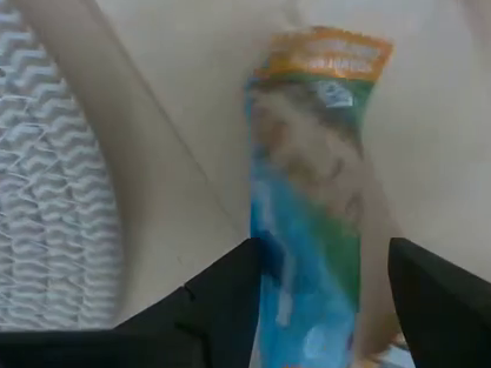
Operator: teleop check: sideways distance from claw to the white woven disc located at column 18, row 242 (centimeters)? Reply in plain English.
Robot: Relative to the jaws, the side-to-side position of the white woven disc located at column 18, row 242 is 8.9 centimeters left.
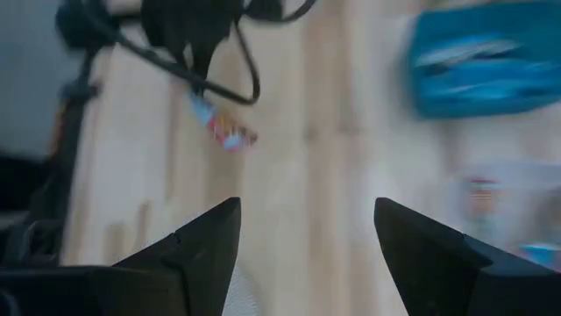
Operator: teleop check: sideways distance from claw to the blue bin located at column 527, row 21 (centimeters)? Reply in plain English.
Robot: Relative to the jaws, the side-to-side position of the blue bin located at column 527, row 21 is 30.4 centimeters right.
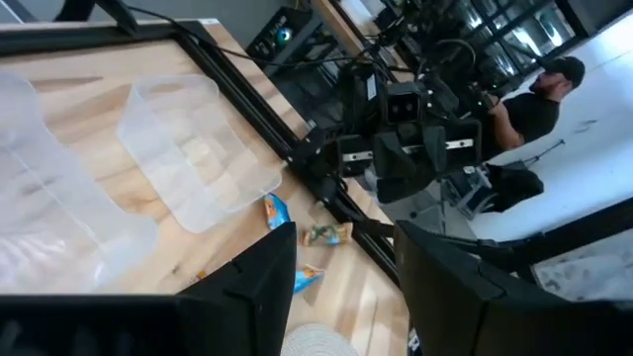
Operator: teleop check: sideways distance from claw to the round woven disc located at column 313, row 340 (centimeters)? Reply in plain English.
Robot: Relative to the jaws, the side-to-side position of the round woven disc located at column 313, row 340 is 1.9 centimeters left.
